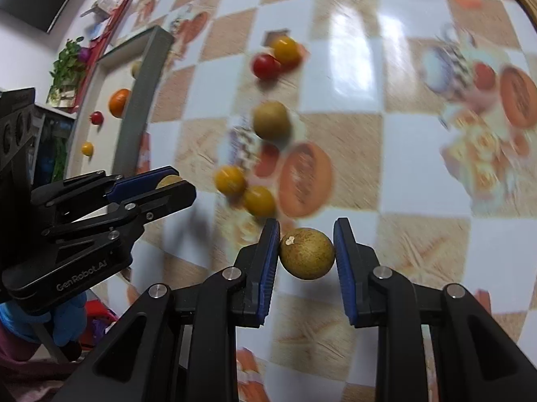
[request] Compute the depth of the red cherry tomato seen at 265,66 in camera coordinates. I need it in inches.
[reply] 7.3 in from the camera.
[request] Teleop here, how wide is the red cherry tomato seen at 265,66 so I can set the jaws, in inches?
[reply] The red cherry tomato seen at 265,66: about 0.9 in.
